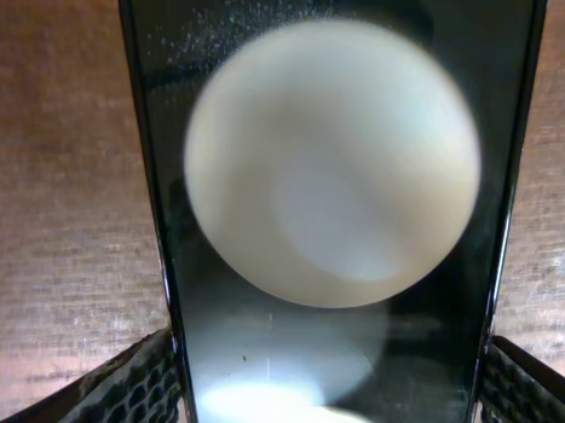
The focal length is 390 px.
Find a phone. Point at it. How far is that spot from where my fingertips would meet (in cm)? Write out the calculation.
Where the fingertips would meet: at (334, 354), depth: about 9.5 cm
Phone: at (379, 360), depth: about 9.3 cm
Forward = object depth - fingertip depth = 9.3 - 9.5 = -0.2 cm
Right of the fingertips: about 1.1 cm
Down from the fingertips: about 0.1 cm
Distance = sqrt(forward^2 + right^2 + down^2) = sqrt((-0.2)^2 + 1.1^2 + 0.1^2) = 1.1 cm
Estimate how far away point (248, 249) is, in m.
0.08
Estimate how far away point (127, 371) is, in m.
0.07
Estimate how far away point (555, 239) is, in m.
0.09
